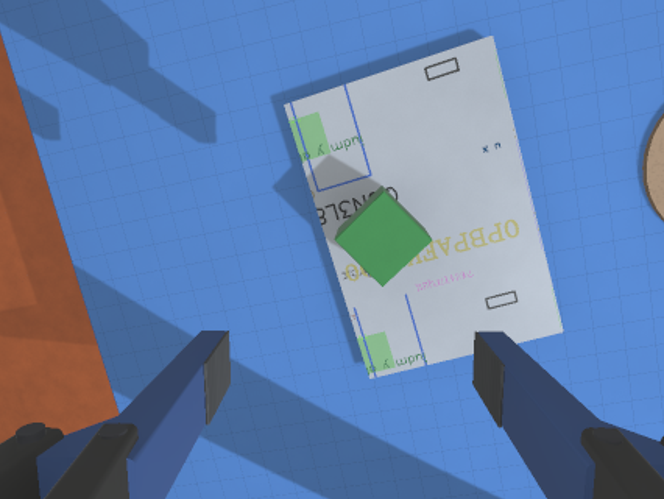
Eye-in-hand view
How far from the camera would you say the book located at (451, 187) is? Reply in plain English.
Looks like 265 mm.
How far from the camera would you say the spot at (496, 28) is? Reply in plain English.
Roughly 256 mm from the viewpoint.
What's the camera depth reading for the block located at (382, 236)? Reply in plain English.
That's 238 mm.
